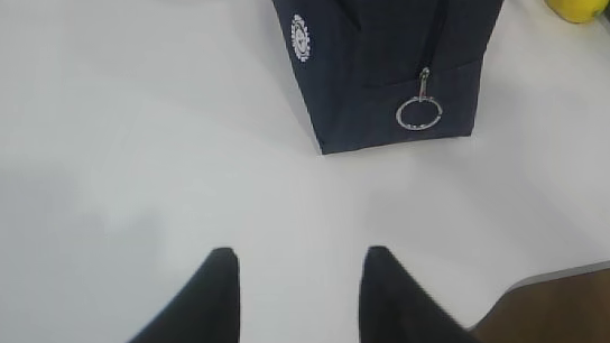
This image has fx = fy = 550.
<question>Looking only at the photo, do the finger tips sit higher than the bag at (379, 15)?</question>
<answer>No.</answer>
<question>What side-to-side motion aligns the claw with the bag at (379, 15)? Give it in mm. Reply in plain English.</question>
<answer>To line the gripper up with the bag at (379, 15), it needs to move 48 millimeters right.</answer>
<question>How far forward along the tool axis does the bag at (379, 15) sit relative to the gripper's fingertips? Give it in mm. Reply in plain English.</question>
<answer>In the gripper's forward direction, the gap from the tips to the bag at (379, 15) measures 224 millimeters.</answer>
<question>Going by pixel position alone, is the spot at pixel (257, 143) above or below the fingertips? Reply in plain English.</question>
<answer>The spot at pixel (257, 143) appears above the fingertips in the photo.</answer>
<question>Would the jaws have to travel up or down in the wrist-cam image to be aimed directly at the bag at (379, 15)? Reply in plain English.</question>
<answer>Aiming the end effector at the bag at (379, 15) requires, in the camera image, a move up.</answer>
